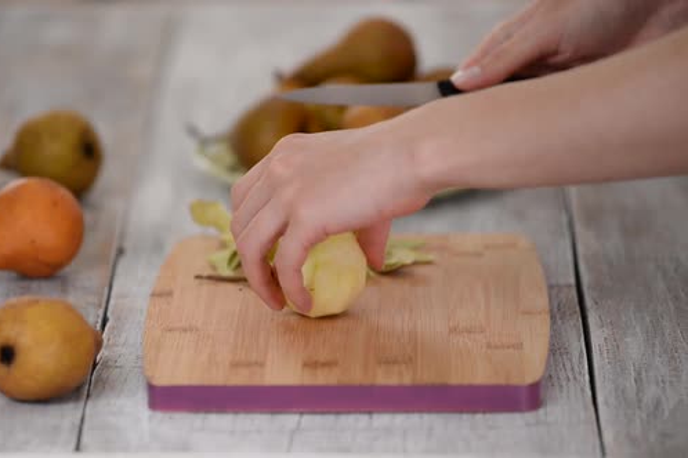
Query: From this vantage point, how far off is the knife located at <377, 94>?
[a] 16.2 feet
[b] 2.4 feet
[c] 4.5 feet
[d] 8.6 feet
Result: [c] 4.5 feet
Query: the depth at the cutting board located at <357, 348>?
[a] 9.2 feet
[b] 13.9 feet
[c] 4.0 feet
[d] 6.1 feet
Result: [c] 4.0 feet
Query: depth from camera for the brown pear located at <21, 232>
[a] 4.4 feet
[b] 2.1 feet
Result: [a] 4.4 feet
Query: What depth does the camera see the point at <596, 20> at?
[a] 4.6 feet
[b] 8.2 feet
Result: [a] 4.6 feet
Query: Which would the camera see as farther away: the point at <604, 378> or the point at <623, 13>?
[a] the point at <623, 13>
[b] the point at <604, 378>
Result: [a] the point at <623, 13>
